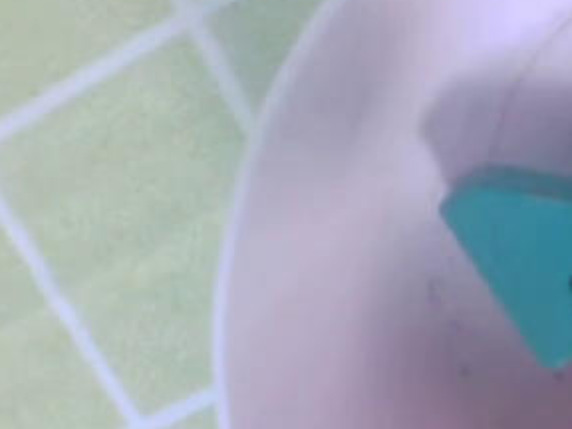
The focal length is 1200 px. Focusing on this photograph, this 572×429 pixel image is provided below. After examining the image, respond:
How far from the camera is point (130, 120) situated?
186 mm

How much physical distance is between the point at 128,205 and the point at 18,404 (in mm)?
40

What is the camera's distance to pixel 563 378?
0.174 m

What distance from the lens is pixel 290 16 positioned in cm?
17.6

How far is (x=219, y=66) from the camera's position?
7.10 inches

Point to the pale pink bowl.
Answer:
[336,404]

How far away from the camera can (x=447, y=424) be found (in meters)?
0.173

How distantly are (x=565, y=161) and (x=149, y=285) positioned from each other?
6.7cm

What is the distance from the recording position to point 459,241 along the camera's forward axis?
16.8 cm

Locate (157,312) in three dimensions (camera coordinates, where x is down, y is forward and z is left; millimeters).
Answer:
(16, 191, 20)

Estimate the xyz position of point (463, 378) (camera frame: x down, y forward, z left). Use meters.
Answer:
(0.024, 0.175, -0.026)

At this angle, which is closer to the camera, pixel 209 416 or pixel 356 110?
pixel 356 110

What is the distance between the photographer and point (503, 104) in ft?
0.546

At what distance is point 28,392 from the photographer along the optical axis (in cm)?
20.0

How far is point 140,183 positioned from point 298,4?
37 millimetres

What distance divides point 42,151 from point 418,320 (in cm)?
6.4
